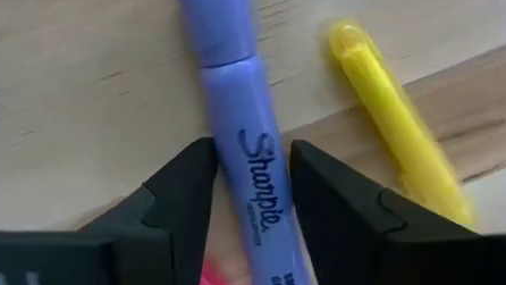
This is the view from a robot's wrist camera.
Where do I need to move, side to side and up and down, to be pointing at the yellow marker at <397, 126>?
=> The move is 3.8 cm to the right and 1.3 cm up.
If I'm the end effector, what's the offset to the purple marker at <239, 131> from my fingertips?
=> Roughly 0.6 cm to the left, 1.6 cm up and 1.3 cm back.
